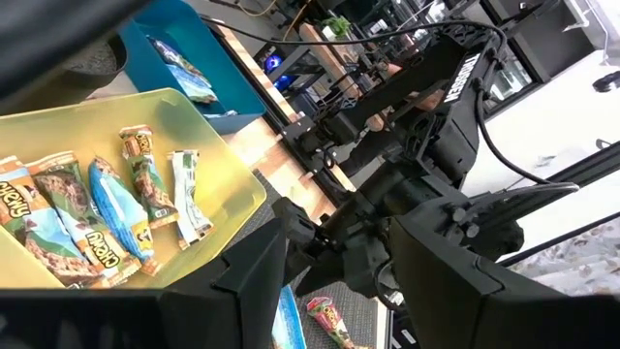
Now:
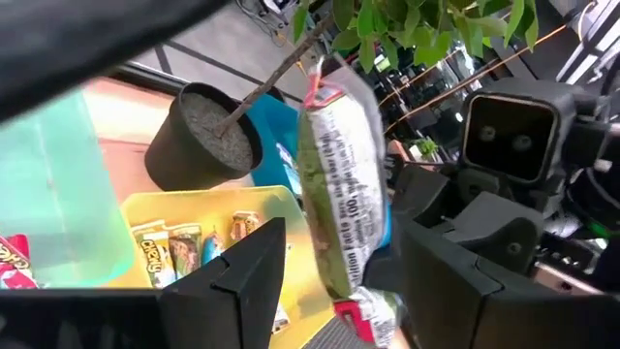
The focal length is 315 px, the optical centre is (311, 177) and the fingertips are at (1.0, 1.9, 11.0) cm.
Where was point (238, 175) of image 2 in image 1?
[104, 82]
